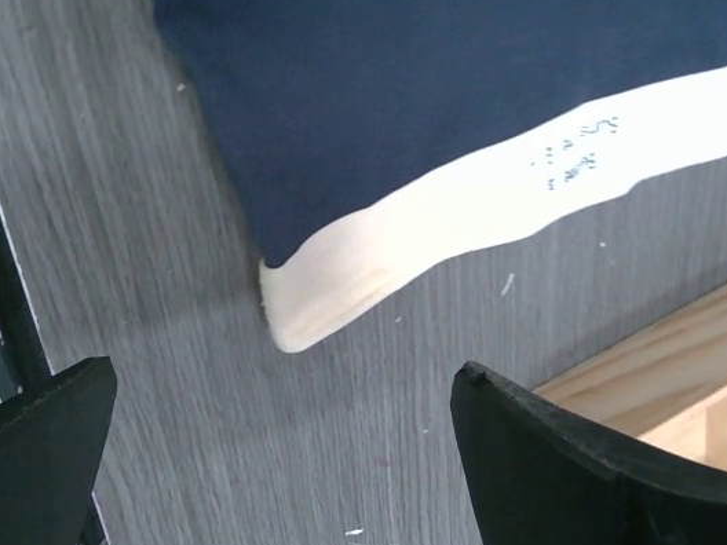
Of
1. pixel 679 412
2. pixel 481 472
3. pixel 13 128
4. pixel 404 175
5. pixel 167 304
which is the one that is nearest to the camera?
pixel 481 472

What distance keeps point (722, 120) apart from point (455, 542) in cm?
22.1

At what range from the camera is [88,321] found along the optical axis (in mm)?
176

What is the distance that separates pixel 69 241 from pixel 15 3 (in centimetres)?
6.4

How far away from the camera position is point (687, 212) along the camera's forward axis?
290 millimetres

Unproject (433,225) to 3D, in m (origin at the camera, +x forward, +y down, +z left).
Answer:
(0.218, -0.017, -0.024)

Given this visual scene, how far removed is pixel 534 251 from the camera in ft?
0.830

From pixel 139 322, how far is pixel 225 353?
0.104 ft

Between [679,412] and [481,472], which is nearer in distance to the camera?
[481,472]

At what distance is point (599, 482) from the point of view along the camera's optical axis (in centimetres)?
8.2

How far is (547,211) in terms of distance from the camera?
0.762ft

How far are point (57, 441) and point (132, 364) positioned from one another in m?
0.082

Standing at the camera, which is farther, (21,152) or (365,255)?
(365,255)

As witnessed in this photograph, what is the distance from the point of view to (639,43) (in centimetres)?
24.1

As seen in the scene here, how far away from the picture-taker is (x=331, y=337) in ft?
0.721

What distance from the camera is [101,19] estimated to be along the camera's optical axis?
155mm

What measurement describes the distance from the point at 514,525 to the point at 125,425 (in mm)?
135

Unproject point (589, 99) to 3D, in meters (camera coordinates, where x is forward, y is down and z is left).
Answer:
(0.236, -0.064, -0.083)

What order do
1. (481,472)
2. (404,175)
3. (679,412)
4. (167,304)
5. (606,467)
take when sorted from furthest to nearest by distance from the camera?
(679,412)
(404,175)
(167,304)
(481,472)
(606,467)

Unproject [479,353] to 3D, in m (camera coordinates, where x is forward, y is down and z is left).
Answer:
(0.256, 0.034, -0.048)

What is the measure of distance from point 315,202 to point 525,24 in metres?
0.098

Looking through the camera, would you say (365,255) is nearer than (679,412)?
Yes

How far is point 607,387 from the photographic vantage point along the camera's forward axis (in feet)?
0.880
